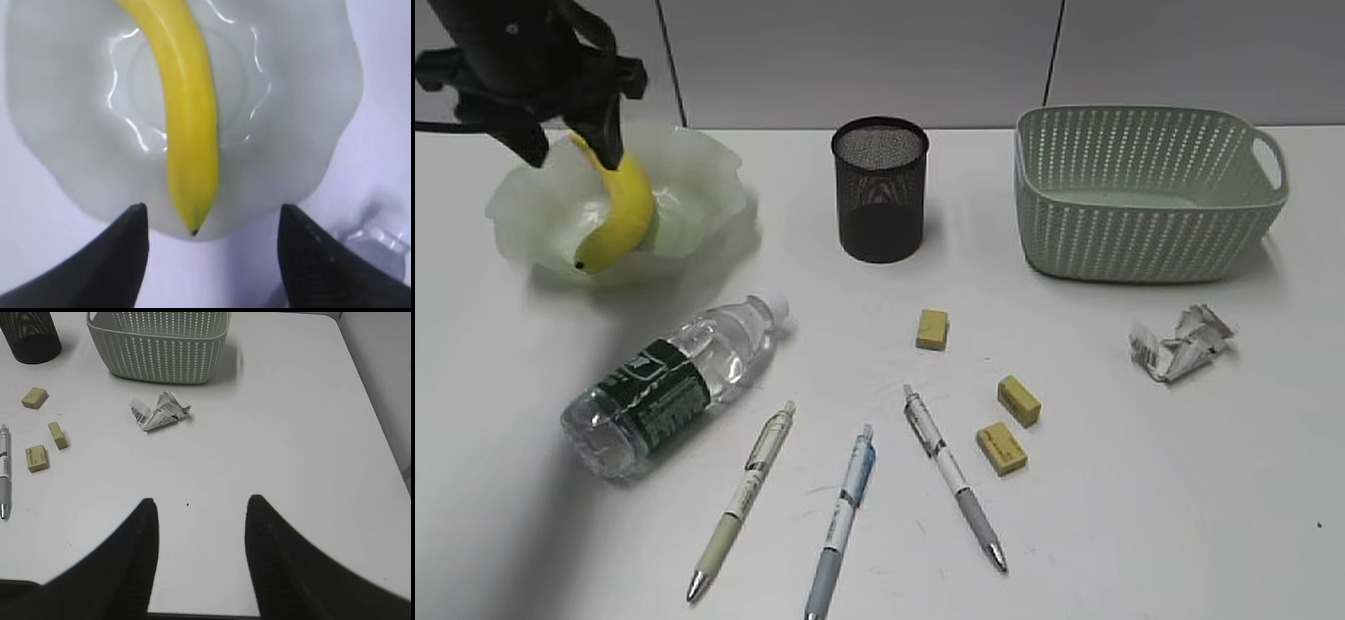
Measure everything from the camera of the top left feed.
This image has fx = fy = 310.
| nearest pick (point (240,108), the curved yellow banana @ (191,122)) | The curved yellow banana @ (191,122). |
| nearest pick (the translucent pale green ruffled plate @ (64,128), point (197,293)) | The translucent pale green ruffled plate @ (64,128). |
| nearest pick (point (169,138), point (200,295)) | Point (169,138). |
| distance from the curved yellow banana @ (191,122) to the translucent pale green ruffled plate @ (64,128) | 8.6 cm. |
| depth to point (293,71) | 23.6 cm. |
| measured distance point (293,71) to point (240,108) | 4.7 cm. |
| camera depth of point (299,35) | 23.2 cm. |
